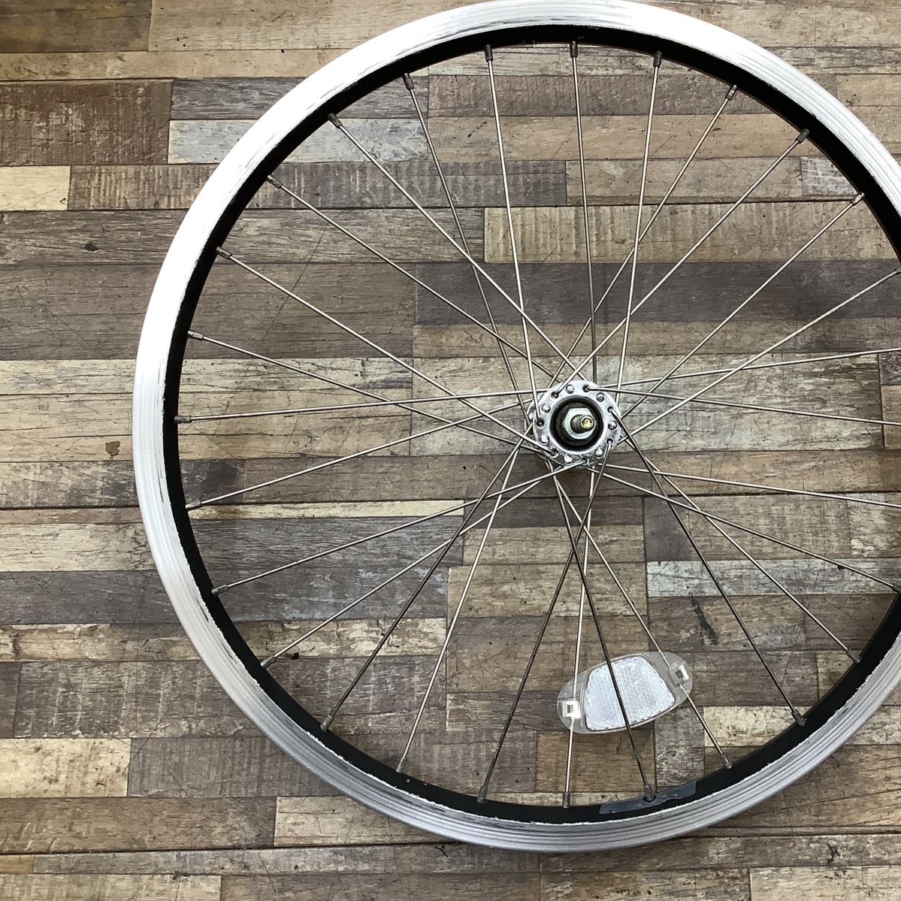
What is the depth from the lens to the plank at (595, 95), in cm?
67.9
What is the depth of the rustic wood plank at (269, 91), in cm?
67.6
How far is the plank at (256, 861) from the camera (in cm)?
56.9
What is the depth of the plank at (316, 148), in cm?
69.1
